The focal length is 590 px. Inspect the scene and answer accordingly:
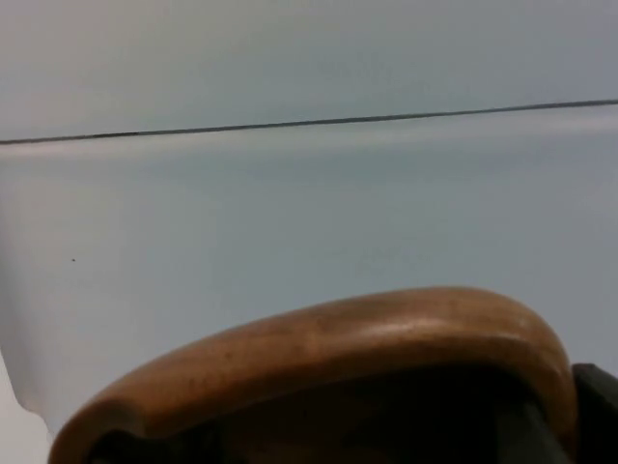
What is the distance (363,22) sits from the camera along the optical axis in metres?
0.432

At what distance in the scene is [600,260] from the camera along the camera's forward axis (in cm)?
47.8

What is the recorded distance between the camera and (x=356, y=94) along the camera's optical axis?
17.88 inches

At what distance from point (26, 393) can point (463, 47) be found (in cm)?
54.1

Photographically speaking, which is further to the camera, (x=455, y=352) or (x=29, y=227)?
(x=29, y=227)

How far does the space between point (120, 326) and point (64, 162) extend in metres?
0.163

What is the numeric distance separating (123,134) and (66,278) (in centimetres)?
15.8

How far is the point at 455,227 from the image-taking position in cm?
48.5

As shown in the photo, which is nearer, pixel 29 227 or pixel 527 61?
pixel 527 61

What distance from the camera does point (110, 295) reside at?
1.840 feet

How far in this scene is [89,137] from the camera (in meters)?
0.504

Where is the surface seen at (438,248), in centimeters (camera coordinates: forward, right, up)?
(49.4, 11.0, 0.0)

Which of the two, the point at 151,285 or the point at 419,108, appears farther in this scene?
the point at 151,285

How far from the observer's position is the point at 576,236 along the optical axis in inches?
18.60

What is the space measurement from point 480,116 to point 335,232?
14.7 cm

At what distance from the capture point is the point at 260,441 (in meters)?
0.127

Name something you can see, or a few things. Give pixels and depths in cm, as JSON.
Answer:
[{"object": "brown wooden cup", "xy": [367, 337], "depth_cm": 10.4}]

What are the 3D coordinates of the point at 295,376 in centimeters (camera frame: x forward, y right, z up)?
(10.4, -0.2, -2.3)
